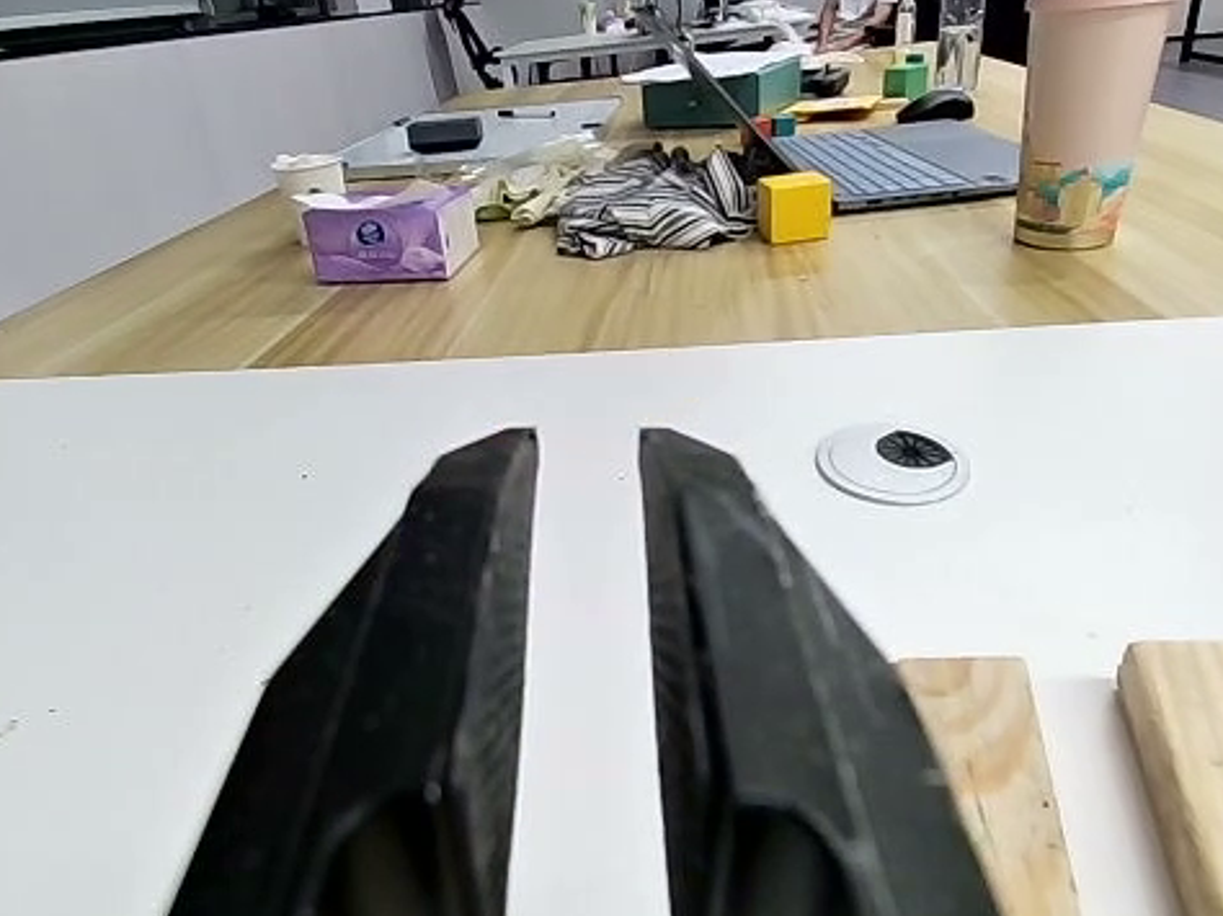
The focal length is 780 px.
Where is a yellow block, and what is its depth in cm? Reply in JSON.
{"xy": [793, 205], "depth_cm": 60.9}
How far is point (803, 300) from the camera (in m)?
0.506
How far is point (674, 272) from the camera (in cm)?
58.7
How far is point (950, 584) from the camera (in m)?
0.267
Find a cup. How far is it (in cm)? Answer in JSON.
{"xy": [1103, 11], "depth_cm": 46.5}
